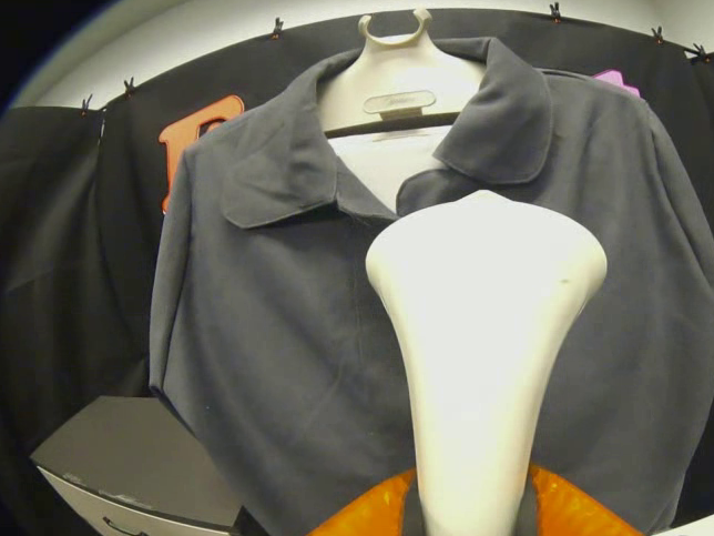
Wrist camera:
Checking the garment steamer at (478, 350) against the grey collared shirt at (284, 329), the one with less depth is the garment steamer.
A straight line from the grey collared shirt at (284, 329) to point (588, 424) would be 0.245 m long.
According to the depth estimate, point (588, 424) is 0.208 m from the camera.
